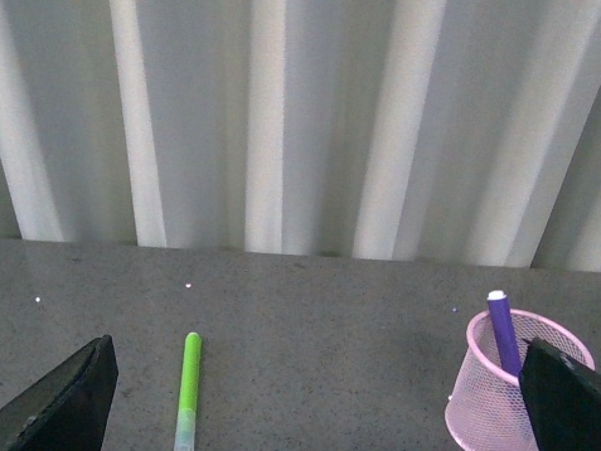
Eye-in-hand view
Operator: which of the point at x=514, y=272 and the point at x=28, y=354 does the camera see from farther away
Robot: The point at x=514, y=272.
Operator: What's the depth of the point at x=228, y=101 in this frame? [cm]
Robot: 61.3 centimetres.
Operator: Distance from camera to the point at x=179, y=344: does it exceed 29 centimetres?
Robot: Yes.
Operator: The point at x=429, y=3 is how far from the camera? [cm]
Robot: 51.3 centimetres.
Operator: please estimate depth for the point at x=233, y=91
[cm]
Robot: 60.3 centimetres.
